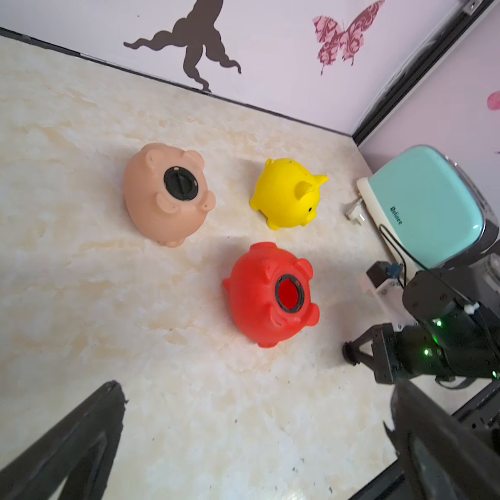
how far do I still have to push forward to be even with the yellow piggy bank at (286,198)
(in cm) 37.1 cm
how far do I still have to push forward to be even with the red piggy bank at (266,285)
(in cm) 19.7 cm
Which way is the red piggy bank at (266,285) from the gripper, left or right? Right
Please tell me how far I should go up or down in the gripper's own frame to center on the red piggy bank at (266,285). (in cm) Down 9.8 cm
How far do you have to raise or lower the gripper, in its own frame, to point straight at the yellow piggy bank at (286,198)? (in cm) Down 6.2 cm
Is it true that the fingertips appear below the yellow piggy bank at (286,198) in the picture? Yes
